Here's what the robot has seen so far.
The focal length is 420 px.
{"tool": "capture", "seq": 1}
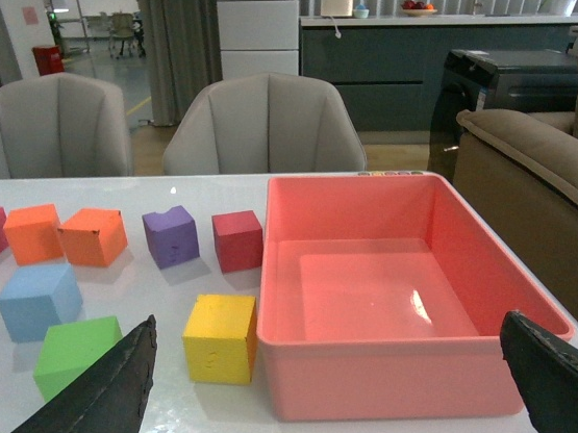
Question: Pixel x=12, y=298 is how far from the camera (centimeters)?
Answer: It's roughly 41.4 cm from the lens.

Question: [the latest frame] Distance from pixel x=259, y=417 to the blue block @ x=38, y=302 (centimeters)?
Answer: Somewhere around 26.0 cm.

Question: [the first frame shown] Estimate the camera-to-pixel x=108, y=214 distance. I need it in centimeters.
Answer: The camera is 58.6 cm from pixel x=108, y=214.

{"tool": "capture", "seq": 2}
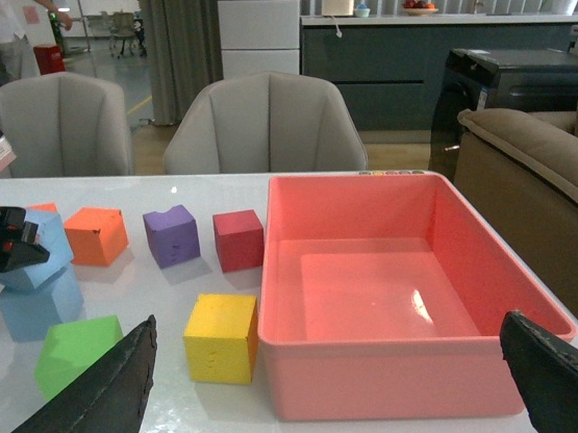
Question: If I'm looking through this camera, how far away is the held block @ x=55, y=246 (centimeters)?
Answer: About 42.6 cm from the camera.

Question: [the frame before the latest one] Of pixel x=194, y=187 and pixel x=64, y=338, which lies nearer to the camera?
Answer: Pixel x=64, y=338, I think.

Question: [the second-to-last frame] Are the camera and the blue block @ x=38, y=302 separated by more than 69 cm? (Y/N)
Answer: N

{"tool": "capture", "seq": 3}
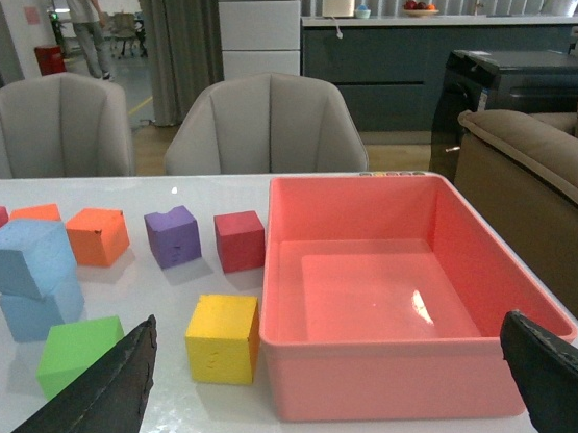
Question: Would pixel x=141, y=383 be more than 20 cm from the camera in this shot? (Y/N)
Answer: N

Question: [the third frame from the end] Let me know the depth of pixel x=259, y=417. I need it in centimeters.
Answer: Its depth is about 36.6 cm.

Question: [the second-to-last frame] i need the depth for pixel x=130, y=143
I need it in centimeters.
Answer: 100.4 cm, roughly.

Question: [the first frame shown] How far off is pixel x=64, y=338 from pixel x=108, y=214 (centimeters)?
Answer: Around 25.6 cm.

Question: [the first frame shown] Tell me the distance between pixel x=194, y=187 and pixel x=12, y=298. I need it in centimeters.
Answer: 44.5 cm

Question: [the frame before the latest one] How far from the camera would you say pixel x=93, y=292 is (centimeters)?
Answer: The camera is 52.7 cm from pixel x=93, y=292.

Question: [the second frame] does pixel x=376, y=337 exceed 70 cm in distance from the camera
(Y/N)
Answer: N

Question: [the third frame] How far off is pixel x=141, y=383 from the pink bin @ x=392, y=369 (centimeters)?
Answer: Close to 27.2 cm.

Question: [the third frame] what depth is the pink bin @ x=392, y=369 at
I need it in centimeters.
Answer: About 32.1 cm.

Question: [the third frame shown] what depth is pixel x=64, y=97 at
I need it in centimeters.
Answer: Looks like 104.6 cm.

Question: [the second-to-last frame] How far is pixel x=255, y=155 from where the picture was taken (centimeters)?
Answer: Pixel x=255, y=155 sits about 105.6 cm away.

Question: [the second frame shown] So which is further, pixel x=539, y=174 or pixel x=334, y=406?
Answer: It would be pixel x=539, y=174.

